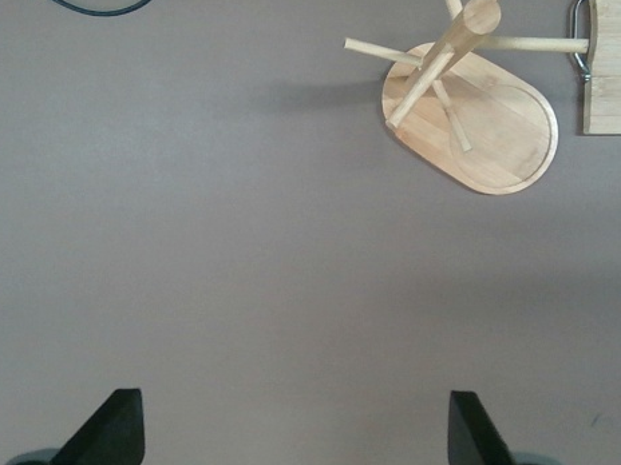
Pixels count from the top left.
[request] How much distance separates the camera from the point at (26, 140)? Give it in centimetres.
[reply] 64.2 centimetres
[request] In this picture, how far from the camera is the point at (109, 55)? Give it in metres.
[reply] 0.625 metres
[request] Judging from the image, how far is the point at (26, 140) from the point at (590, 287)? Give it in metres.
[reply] 0.718 metres
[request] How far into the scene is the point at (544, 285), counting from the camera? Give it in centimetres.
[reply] 62.9 centimetres
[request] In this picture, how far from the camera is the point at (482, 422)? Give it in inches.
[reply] 5.1 inches
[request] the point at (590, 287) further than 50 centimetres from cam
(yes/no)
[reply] yes
